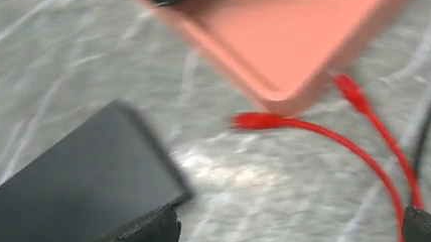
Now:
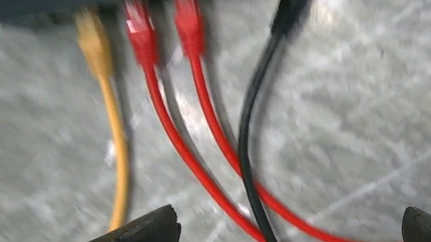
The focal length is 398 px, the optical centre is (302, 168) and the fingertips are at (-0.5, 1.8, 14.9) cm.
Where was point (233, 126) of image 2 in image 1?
out of view
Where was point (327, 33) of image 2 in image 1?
[230, 219]
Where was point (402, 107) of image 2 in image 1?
[297, 238]
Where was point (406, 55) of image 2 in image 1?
[283, 207]
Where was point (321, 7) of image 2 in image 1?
[219, 205]
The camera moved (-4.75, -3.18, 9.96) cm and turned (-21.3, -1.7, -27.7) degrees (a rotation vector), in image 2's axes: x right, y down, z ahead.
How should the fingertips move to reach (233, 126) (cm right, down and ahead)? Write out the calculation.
Same point in image 1: out of view, so can't triangulate
Estimated depth ≈ 23.2 cm
Right of the camera = (x - centre x) · depth / focal length = (233 - 302) · 23.2 / 398 = -4.0 cm
Down from the camera = (y - centre y) · depth / focal length = (126 - 168) · 23.2 / 398 = -2.4 cm
Offset = (right, down, depth) - fingertips = (-4.0, -2.4, 23.2) - (-0.5, 1.8, 14.9) = (-3.5, -4.2, 8.3) cm
Between the fingers? no
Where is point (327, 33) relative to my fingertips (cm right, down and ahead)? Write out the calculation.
Same point in image 1: (230, 219)
Lens distortion: small
With the camera's turn undone = (230, 219) rotated by (21.3, 1.7, 27.7) degrees = (260, 36)
Disparity in x = 260 - 327 = -67 px
Pixels from centre = 260 - 302 = -42 px
Depth = (focal length · move right - pixels from centre · move ahead) / disparity = (398 · (-4.75) - (-42) · 9.96) / (-67) = (-1890.5 - (-418.32)) / (-67) = -1472.18 / (-67) = 22.0 cm
Right of the camera = (x - centre x) · depth / focal length = (327 - 302) · 22.0 / 398 = 1.4 cm
Down from the camera = (y - centre y) · depth / focal length = (33 - 168) · 22.0 / 398 = -7.5 cm
Offset = (right, down, depth) - fingertips = (1.4, -7.5, 22.0) - (-0.5, 1.8, 14.9) = (1.9, -9.3, 7.1) cm
Between the fingers? no
